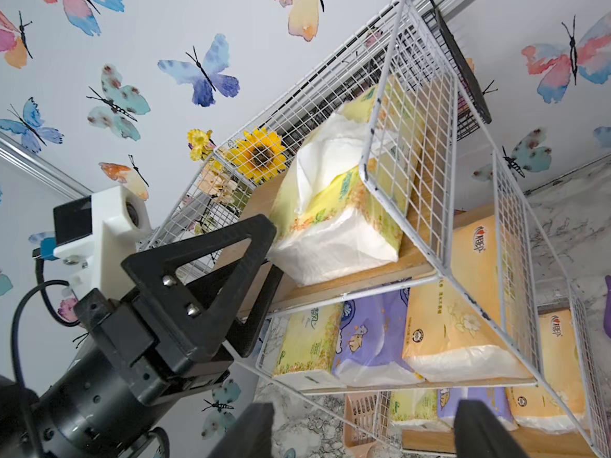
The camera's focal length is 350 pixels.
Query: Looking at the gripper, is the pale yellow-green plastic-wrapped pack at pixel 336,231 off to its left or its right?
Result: Looks like left.
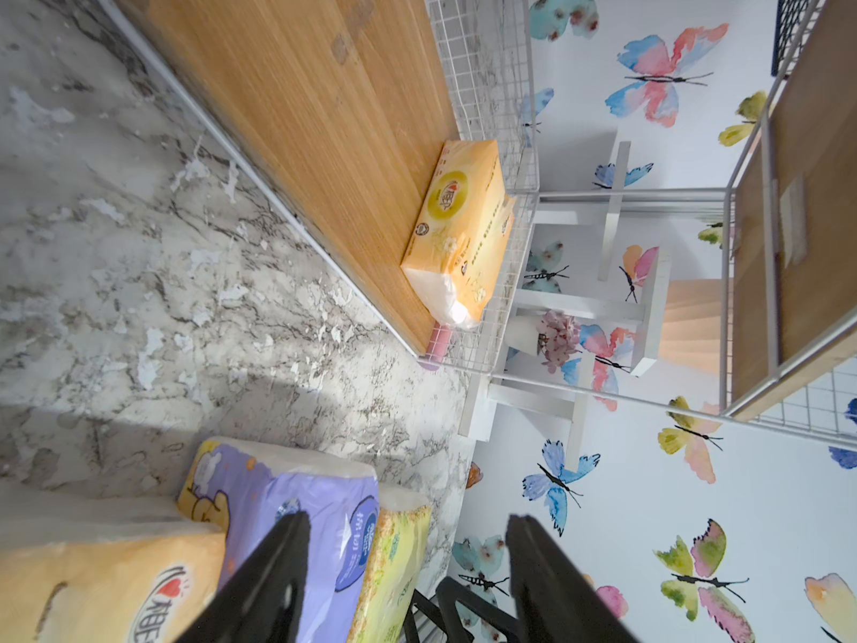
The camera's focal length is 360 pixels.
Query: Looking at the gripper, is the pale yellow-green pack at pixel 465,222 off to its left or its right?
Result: Looks like right.
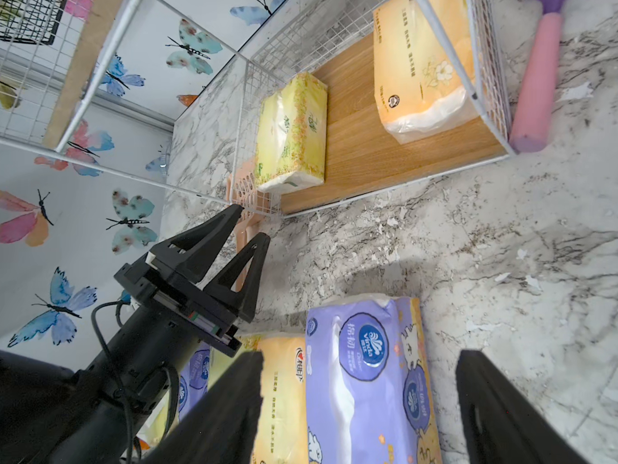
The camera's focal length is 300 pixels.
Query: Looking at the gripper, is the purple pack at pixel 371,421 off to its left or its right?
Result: Looks like right.
